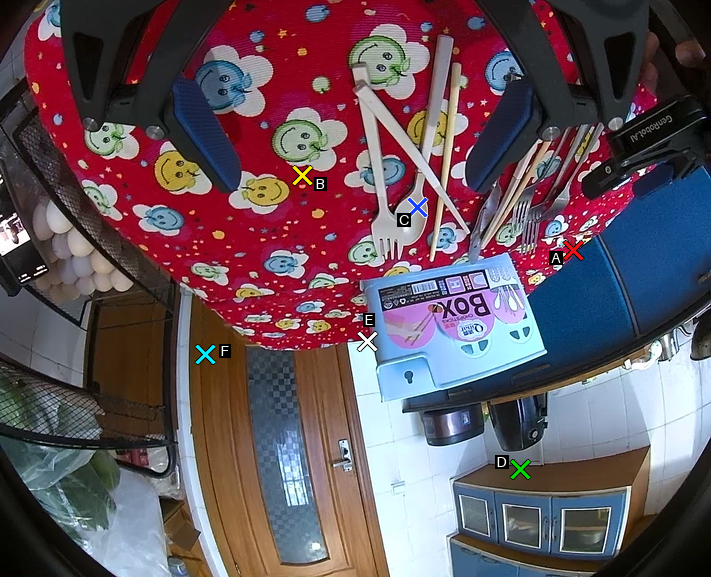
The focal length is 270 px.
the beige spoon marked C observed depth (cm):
19.8
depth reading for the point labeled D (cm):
97.8
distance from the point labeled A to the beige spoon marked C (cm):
36.0
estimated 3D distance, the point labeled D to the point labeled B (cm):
170.7
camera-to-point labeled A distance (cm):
35.2
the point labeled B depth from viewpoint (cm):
15.4
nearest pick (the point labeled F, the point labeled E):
point labeled F
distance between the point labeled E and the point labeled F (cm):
91.2
